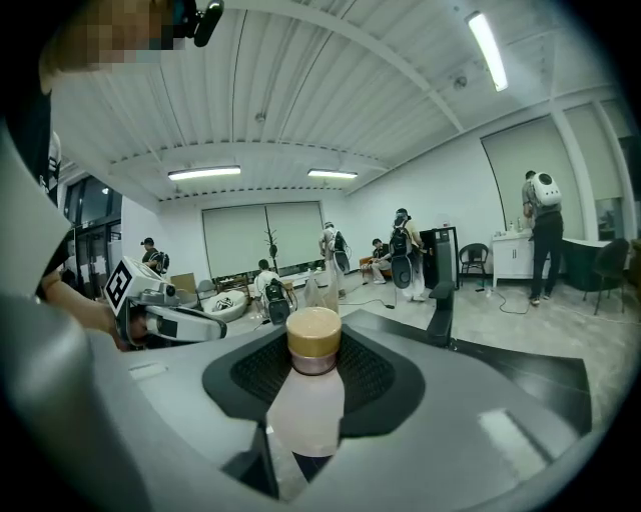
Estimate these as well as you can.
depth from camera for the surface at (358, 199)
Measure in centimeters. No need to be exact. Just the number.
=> 461
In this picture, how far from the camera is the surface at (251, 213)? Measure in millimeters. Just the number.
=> 3946
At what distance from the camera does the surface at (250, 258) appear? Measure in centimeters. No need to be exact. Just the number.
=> 395
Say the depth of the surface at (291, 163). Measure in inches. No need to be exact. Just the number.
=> 112
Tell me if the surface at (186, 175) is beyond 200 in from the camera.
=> nope
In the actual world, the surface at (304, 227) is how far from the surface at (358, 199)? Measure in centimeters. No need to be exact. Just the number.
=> 191
